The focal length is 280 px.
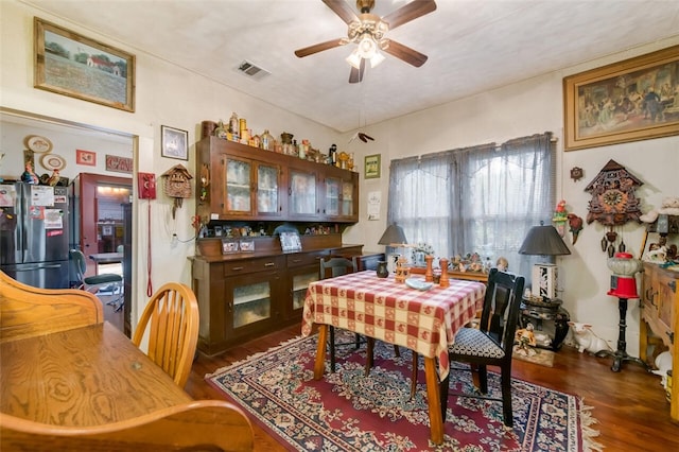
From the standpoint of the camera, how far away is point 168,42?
252 centimetres

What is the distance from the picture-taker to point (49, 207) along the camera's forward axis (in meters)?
3.86

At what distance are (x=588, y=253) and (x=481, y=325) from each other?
162 cm

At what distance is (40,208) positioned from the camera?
3.77 meters

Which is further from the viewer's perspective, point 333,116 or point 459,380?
point 333,116

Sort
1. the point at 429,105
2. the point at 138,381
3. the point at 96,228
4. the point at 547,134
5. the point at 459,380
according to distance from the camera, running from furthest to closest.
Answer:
the point at 96,228 > the point at 429,105 > the point at 547,134 > the point at 459,380 > the point at 138,381

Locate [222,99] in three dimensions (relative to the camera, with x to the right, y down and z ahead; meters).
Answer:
(-1.38, -1.49, 3.27)

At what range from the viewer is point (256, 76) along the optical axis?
3.10 metres

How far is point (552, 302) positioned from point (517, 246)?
67cm

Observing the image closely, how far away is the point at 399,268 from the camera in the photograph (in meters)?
2.30

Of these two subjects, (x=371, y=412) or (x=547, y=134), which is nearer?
(x=371, y=412)

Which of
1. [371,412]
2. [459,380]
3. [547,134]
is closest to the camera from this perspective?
[371,412]

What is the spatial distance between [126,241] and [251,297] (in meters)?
1.38

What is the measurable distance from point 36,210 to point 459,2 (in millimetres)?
5395

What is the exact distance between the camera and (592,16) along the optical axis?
7.19ft

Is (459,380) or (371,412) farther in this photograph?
(459,380)

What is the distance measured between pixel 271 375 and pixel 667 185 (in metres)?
3.83

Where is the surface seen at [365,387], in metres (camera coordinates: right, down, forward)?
(0.20, 1.24, 2.14)

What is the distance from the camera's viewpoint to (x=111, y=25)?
2.31 meters

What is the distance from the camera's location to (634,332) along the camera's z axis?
8.51 ft

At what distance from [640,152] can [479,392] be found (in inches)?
104

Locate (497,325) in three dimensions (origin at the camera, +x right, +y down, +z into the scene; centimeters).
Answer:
(113, 71, 200)

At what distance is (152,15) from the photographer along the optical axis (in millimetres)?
2184
